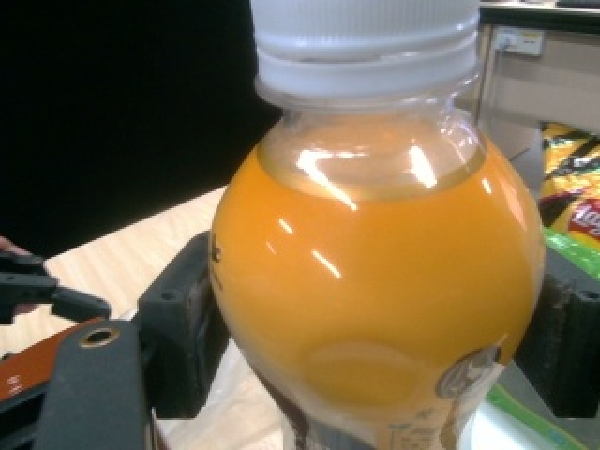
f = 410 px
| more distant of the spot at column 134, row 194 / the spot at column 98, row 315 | the spot at column 134, row 194 |
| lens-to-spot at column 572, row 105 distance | 1.37 meters |
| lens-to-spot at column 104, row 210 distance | 1.23 meters |
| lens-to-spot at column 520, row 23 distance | 1.03 meters |
